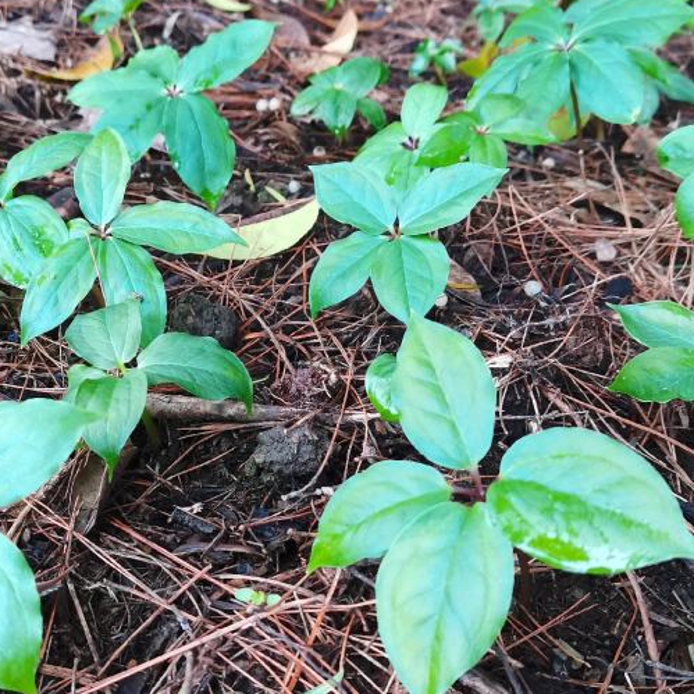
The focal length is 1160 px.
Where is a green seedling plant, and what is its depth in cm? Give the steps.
Location: (477, 516)
Endpoints: (315, 540), (665, 483)
Apparent size = √((665 - 315)² + (540 - 483)²) = 355 px
Actual size ≈ 11.9 cm
Depth = focal length · actual size / apparent size = 1160 · 11.9 / 355 = 38.9 cm
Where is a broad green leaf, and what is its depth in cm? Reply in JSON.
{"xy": [587, 504], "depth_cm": 38.4}
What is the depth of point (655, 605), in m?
0.484
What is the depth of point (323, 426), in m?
0.536
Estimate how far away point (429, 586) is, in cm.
38.2
